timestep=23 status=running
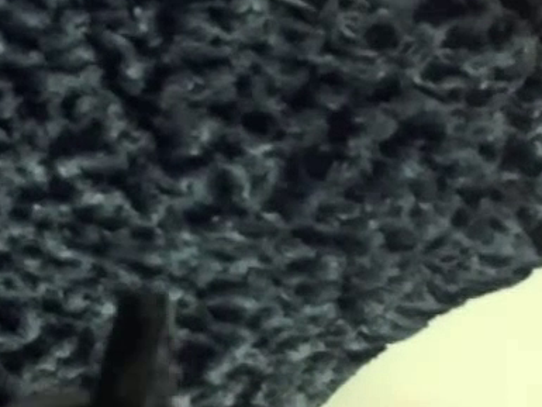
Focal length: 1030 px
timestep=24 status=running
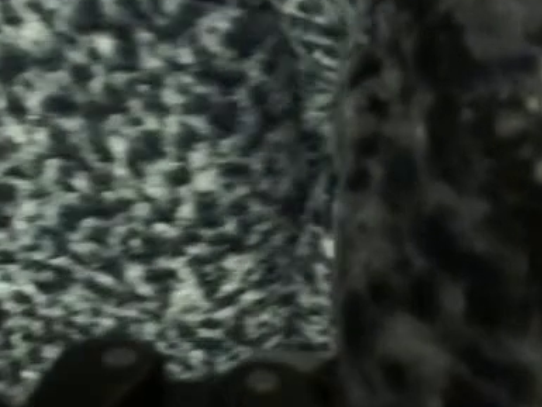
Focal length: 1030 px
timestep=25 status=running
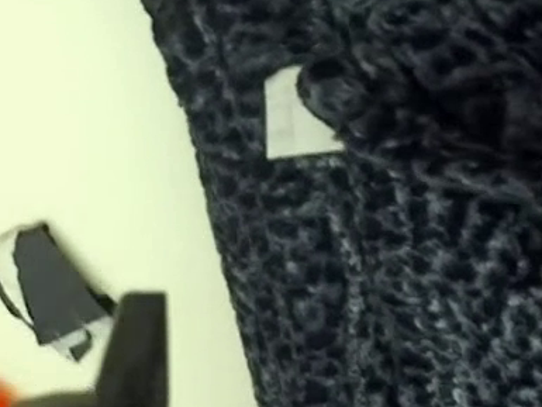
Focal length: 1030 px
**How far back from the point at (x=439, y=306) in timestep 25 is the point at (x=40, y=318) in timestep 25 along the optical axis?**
By about 15.2 centimetres.

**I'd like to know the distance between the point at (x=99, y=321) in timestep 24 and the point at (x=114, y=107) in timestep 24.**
About 9.4 centimetres.

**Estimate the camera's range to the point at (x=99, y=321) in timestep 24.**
Roughly 35.7 centimetres.

